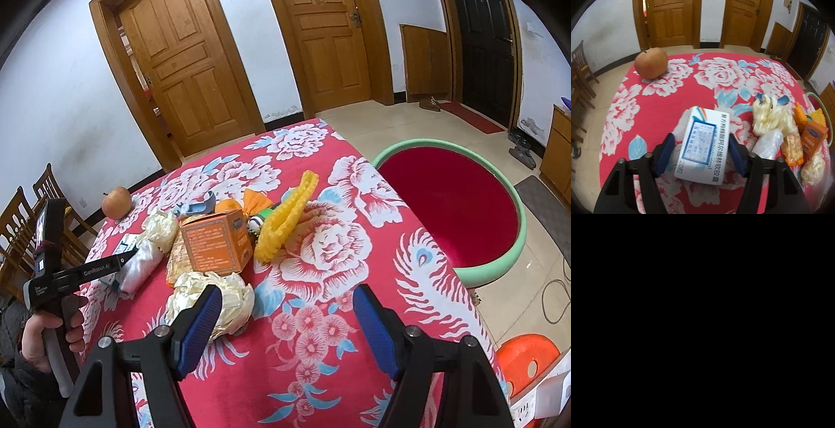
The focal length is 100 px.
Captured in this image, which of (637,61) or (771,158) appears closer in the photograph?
(771,158)

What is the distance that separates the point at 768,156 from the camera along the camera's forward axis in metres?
0.08

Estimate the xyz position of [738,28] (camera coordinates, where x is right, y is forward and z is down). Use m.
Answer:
(0.728, 1.441, -1.588)

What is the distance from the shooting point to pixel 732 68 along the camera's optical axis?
221mm

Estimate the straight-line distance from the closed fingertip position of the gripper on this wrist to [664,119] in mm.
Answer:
58

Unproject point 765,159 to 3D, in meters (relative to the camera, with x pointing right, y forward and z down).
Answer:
(0.057, 0.069, 0.045)

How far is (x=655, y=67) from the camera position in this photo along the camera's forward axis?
0.16 m

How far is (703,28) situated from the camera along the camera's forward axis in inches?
47.34

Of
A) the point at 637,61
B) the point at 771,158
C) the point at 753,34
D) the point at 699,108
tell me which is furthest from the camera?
the point at 753,34

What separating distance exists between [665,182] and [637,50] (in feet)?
6.00

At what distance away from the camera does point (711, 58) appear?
246 millimetres

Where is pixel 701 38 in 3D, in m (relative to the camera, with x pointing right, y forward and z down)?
(-0.002, 1.357, -1.146)

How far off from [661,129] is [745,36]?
7.801 feet

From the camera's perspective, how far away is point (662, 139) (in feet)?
0.40

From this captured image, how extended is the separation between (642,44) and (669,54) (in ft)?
1.65

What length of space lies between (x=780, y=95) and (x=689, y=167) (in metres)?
0.24

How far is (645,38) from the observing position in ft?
3.83

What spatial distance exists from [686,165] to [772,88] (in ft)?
0.78

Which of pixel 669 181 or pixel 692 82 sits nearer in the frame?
pixel 669 181

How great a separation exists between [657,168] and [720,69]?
0.22m

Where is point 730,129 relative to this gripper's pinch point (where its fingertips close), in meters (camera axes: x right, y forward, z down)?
(0.040, 0.004, -0.006)

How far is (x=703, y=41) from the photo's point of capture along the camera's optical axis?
1.42 meters

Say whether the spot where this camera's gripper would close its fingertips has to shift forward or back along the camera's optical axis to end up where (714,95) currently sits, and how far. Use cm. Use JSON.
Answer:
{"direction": "forward", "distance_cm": 3.9}

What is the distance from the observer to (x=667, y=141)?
9.7 centimetres

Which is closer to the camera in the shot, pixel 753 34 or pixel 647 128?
pixel 647 128

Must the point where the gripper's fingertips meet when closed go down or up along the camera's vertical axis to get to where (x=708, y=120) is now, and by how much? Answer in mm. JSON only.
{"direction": "up", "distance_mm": 22}

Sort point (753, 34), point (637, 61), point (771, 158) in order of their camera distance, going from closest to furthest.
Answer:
point (771, 158) < point (637, 61) < point (753, 34)
